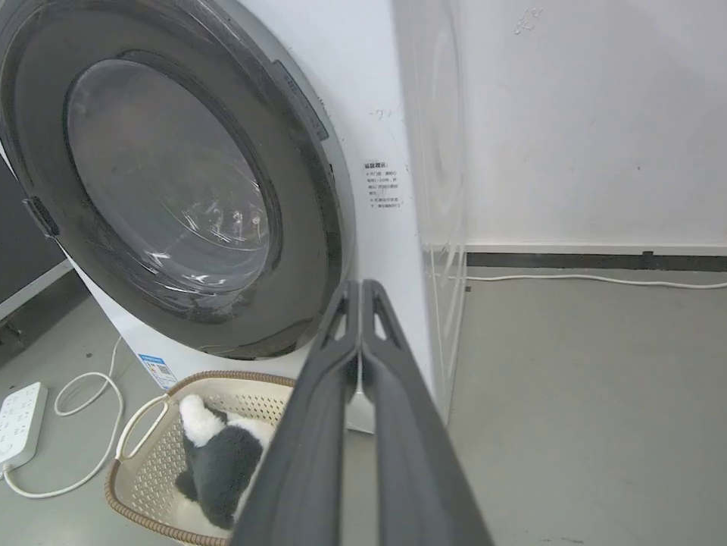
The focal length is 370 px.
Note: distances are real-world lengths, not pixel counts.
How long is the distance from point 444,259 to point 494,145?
42.4 centimetres

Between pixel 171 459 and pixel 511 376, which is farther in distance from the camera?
pixel 511 376

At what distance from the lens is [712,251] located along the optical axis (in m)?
0.798

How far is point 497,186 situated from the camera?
2.835 ft

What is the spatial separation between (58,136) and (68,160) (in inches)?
1.37

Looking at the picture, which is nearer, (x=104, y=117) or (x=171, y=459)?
(x=104, y=117)

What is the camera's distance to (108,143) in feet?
1.512

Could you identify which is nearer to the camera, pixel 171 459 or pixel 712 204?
pixel 171 459

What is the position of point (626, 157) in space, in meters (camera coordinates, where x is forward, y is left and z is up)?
(0.752, -0.529, 0.233)

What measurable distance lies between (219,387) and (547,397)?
0.574 meters

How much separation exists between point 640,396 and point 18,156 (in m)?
1.002

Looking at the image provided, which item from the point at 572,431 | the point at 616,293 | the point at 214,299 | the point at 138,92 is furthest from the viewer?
the point at 616,293

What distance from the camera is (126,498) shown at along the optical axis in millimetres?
504

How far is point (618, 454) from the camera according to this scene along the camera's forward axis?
0.565 m

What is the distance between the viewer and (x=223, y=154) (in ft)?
1.412

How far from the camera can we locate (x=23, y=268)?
1061 mm

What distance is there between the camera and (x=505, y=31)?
688 mm

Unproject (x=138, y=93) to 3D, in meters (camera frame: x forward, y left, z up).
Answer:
(0.403, 0.253, 0.202)

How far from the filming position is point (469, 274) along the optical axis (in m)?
0.988

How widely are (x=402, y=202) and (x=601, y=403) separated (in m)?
0.546

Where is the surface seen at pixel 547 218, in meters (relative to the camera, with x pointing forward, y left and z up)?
(0.873, -0.424, 0.126)

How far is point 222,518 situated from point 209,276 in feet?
1.108

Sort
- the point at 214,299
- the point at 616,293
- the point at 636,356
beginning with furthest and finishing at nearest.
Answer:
the point at 616,293
the point at 636,356
the point at 214,299
